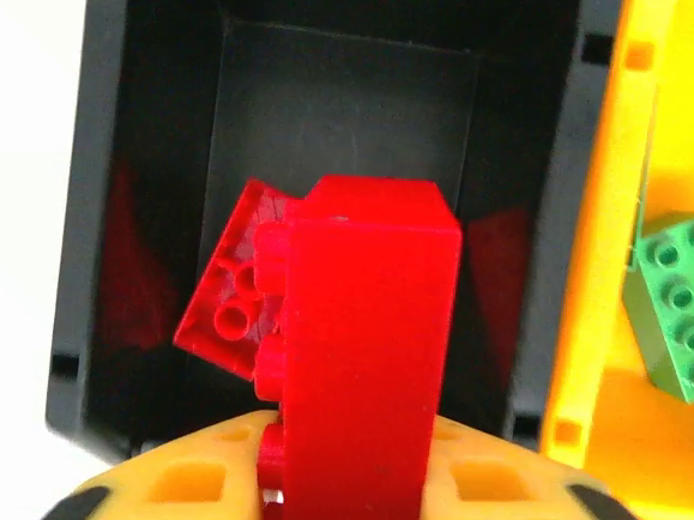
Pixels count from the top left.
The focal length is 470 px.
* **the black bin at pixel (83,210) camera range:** 11cm
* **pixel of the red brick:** (369,331)
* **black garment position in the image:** no black garment in this image
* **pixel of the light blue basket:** no light blue basket in view
